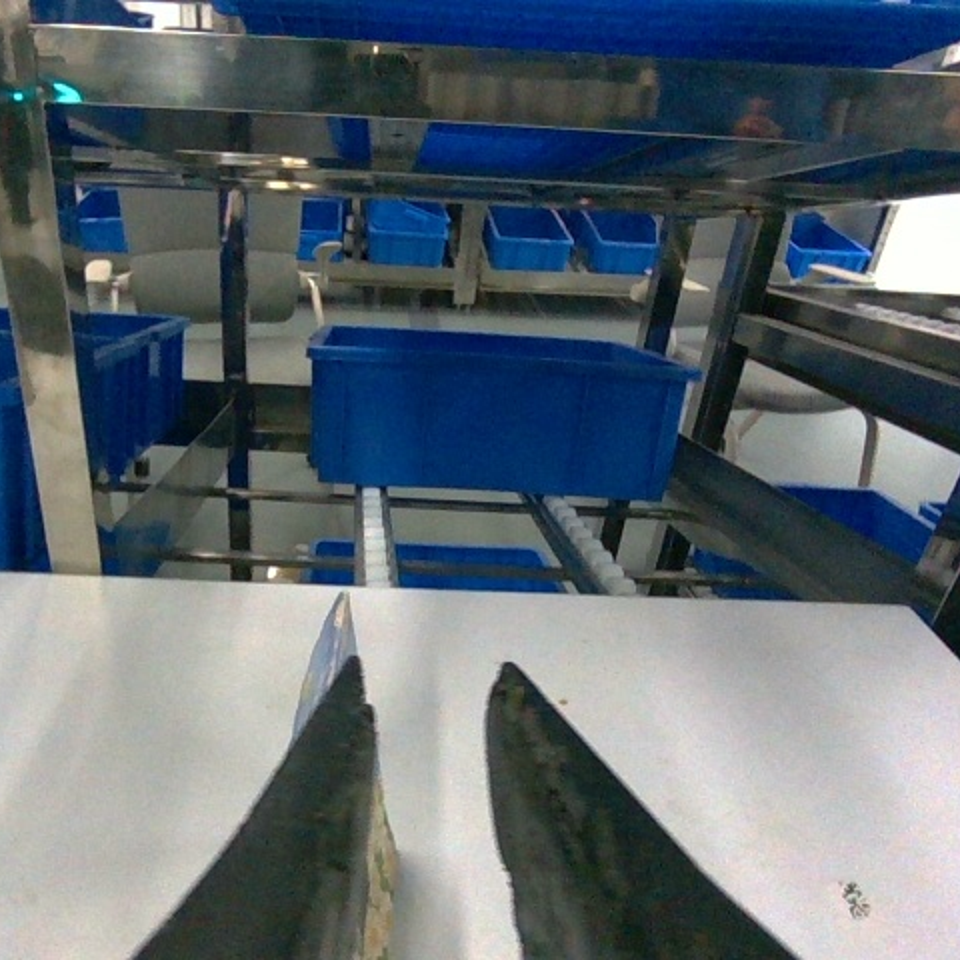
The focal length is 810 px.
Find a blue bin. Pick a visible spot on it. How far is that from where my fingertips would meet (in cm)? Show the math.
Where the fingertips would meet: at (432, 680), depth ≈ 10.1 cm
Blue bin: at (579, 441), depth ≈ 99.4 cm
Ahead = object depth - fingertip depth = 99.4 - 10.1 = 89.3 cm
Right of the fingertips ≈ 26.0 cm
Down from the fingertips ≈ -9.4 cm
Total distance = √(ahead² + right² + down²) = √(89.3² + 26.0² + (-9.4)²) = 93.5 cm
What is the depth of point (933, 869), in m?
0.40
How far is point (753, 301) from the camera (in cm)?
114.0
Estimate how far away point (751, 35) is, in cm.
43.0
